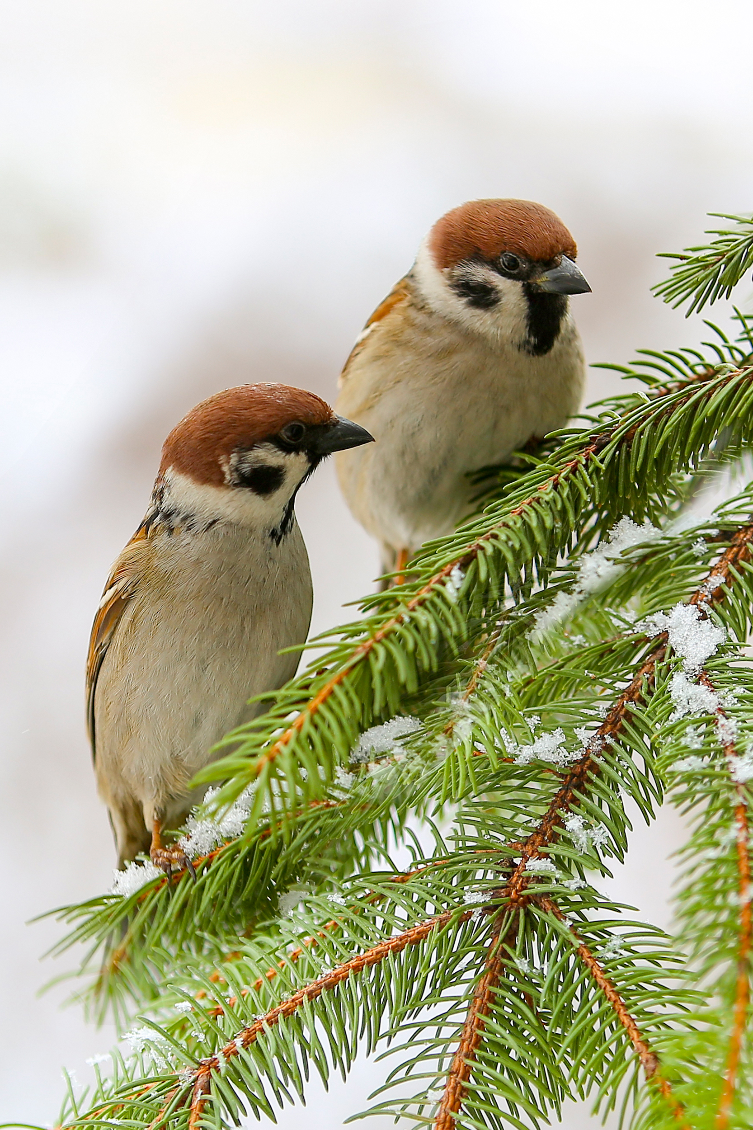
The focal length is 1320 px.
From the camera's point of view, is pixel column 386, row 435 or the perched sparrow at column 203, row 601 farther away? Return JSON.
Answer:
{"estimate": "pixel column 386, row 435"}
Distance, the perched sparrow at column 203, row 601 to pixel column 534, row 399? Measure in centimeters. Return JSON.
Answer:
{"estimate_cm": 8.5}
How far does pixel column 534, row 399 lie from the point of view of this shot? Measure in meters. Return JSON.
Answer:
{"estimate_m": 0.279}
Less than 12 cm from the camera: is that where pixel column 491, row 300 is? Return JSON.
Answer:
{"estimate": false}
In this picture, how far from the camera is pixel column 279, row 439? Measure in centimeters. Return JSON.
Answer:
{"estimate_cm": 24.0}
